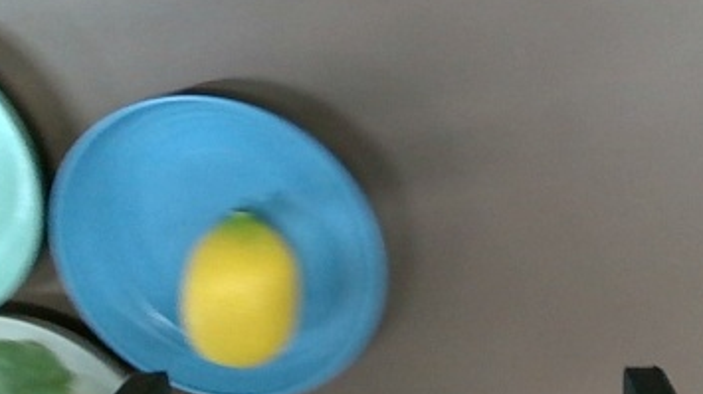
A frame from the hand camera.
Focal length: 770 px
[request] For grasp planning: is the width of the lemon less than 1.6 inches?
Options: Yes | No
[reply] No
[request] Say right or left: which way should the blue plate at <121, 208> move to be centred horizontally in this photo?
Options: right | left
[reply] right
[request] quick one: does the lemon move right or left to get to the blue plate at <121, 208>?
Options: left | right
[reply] left
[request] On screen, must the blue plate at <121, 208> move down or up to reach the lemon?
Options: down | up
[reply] down
